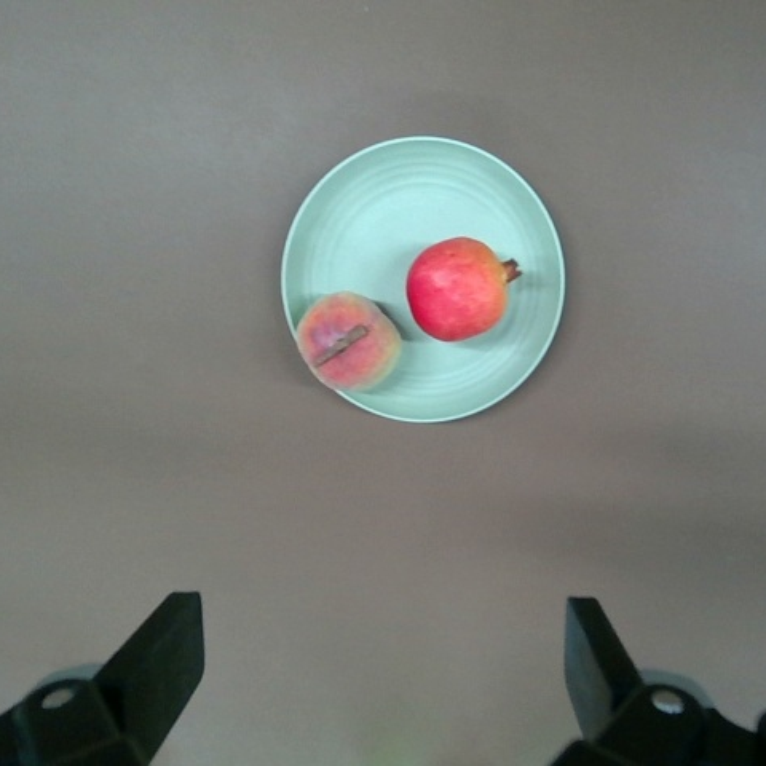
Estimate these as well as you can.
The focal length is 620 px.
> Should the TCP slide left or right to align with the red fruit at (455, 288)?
right
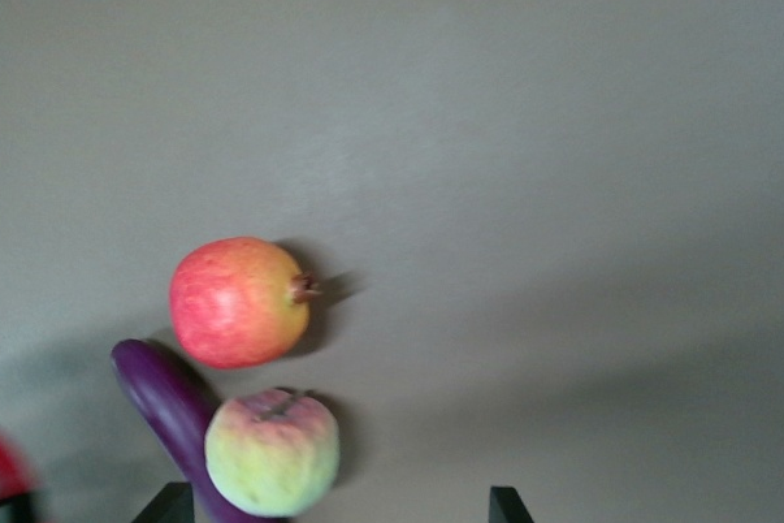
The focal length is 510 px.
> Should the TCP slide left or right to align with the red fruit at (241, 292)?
left
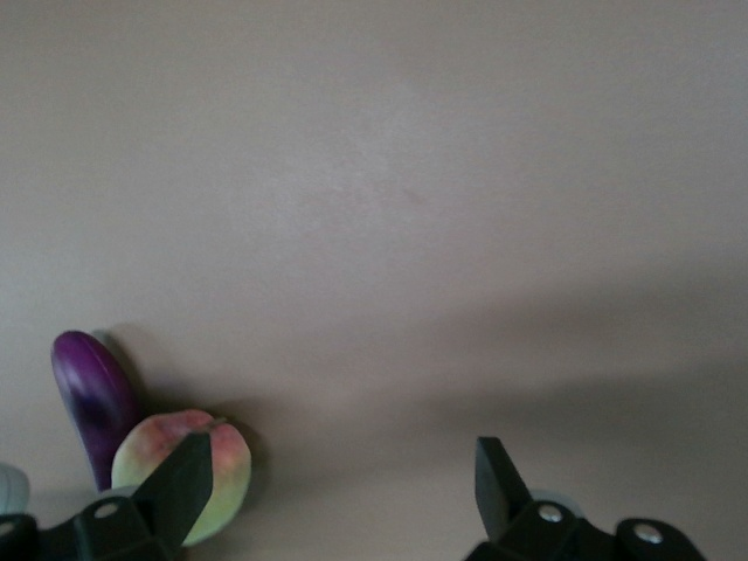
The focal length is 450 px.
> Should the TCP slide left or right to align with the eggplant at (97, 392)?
left
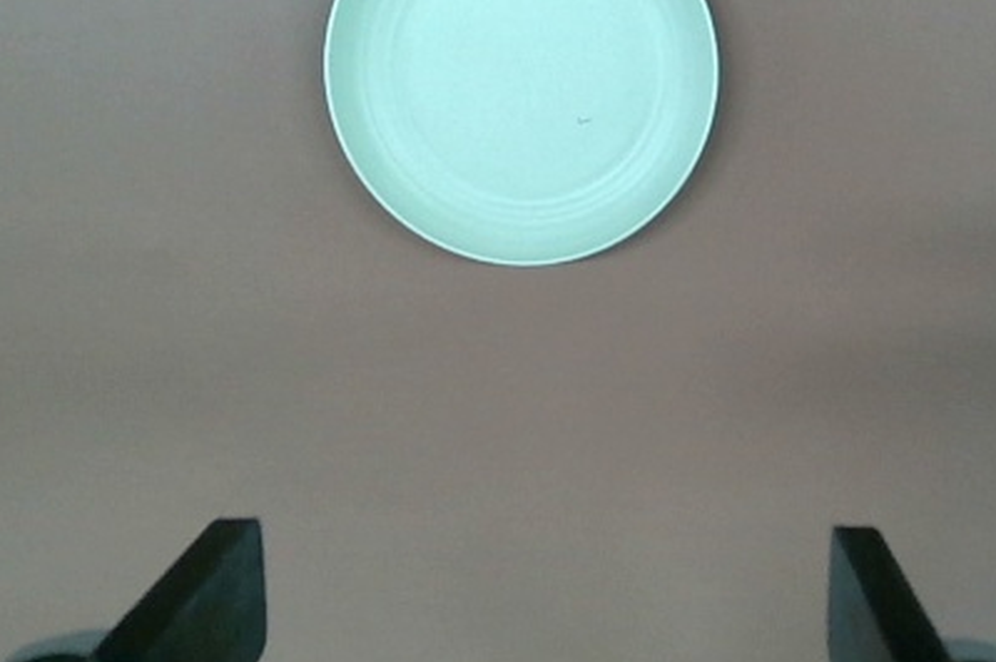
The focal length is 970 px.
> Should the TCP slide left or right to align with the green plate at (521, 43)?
left
